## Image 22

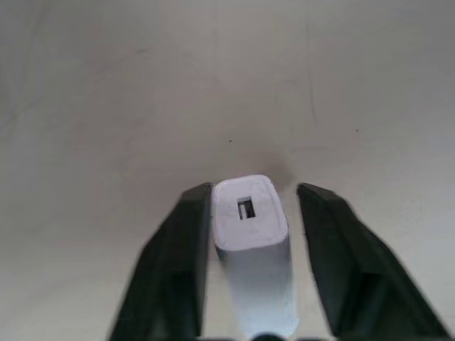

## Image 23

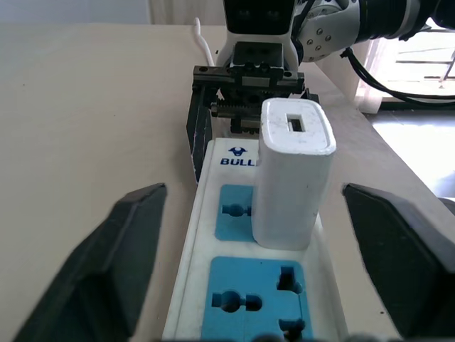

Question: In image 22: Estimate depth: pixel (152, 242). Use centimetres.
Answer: roughly 7.3 cm

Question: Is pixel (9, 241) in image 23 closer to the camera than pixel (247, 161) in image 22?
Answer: no

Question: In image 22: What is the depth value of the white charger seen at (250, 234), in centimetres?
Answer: roughly 8.7 cm

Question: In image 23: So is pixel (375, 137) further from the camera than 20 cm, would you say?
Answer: yes

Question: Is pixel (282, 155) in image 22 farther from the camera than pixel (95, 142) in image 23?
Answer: no

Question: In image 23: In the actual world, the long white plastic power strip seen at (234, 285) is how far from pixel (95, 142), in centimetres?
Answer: roughly 18.0 cm

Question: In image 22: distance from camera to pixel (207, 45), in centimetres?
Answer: roughly 9.1 cm

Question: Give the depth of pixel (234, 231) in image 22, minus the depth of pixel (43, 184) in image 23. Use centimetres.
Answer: -10.2 cm

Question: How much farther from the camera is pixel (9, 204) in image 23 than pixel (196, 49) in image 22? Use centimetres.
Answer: 8.4 cm

